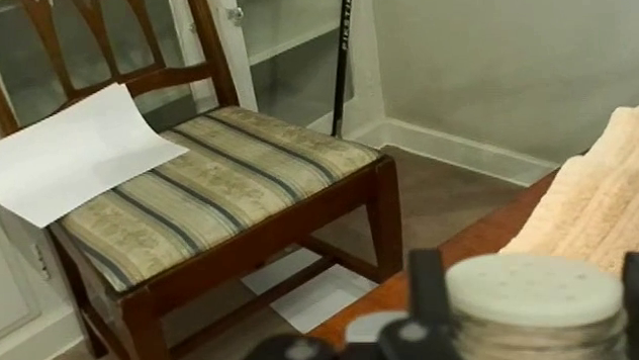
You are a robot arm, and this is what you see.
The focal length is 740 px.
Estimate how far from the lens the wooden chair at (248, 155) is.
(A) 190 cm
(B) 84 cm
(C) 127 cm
(C)
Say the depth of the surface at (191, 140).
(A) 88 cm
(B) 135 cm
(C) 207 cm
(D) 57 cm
(B)
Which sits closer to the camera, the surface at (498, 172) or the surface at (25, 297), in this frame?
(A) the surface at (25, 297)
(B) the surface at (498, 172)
(A)
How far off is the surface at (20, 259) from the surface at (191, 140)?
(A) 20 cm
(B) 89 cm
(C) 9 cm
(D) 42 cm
(D)
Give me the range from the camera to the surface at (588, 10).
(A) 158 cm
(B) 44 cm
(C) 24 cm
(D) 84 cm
(A)
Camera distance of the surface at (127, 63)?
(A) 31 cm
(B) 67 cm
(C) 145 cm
(C)
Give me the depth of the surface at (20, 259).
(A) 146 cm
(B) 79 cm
(A)
